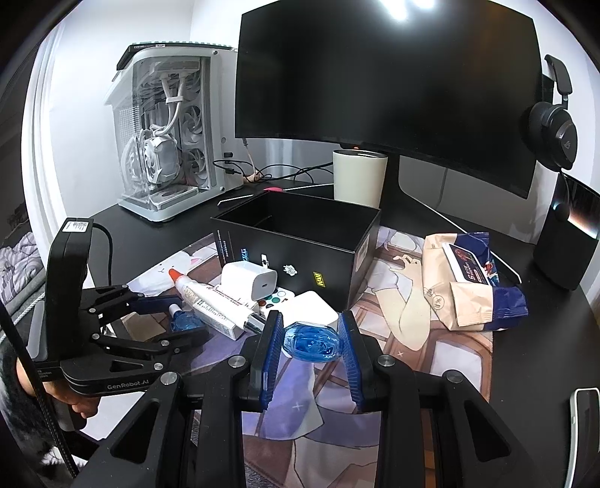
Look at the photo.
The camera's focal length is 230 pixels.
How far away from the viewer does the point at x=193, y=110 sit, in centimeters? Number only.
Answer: 42.9
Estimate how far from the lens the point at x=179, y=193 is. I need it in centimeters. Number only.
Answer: 49.3
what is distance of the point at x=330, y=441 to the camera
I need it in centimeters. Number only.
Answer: 12.4
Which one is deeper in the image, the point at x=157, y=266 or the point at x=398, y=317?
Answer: point at x=157, y=266
